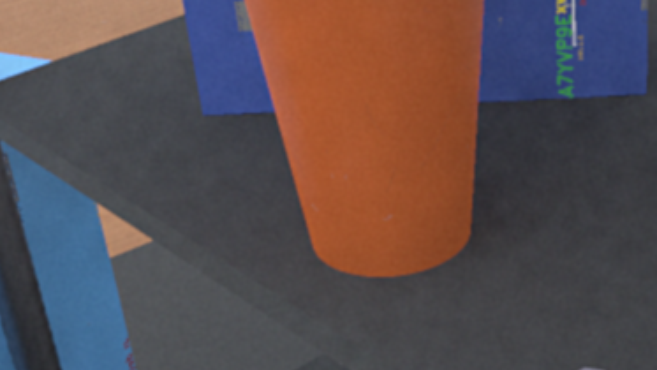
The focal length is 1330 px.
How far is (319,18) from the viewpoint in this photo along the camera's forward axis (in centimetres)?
36.3

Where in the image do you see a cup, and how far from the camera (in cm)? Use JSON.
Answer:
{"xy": [374, 73], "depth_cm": 37.1}

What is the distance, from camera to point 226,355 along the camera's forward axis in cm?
78.8

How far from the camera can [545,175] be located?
457 mm

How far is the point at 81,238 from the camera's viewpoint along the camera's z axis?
0.677 m
